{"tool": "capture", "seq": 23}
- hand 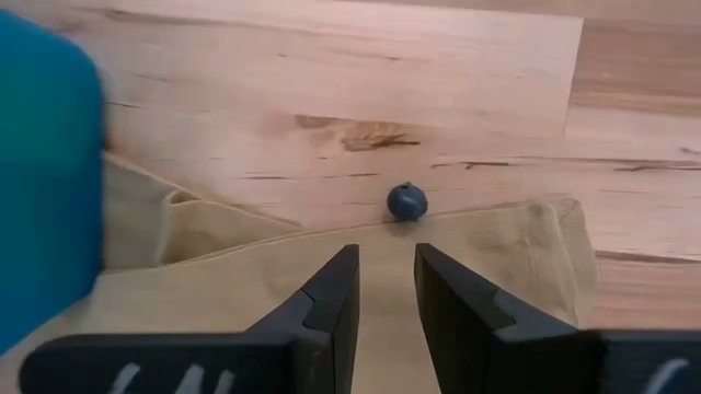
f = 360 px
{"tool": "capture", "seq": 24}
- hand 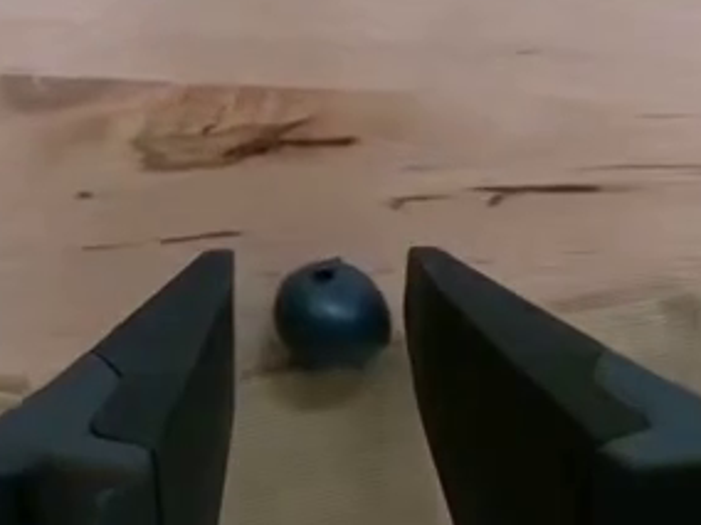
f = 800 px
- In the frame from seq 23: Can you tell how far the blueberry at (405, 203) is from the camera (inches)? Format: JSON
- {"value_in": 5.4}
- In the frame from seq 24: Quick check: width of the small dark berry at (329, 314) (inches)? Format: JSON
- {"value_in": 0.6}
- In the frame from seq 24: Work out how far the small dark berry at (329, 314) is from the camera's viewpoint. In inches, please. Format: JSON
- {"value_in": 4.2}
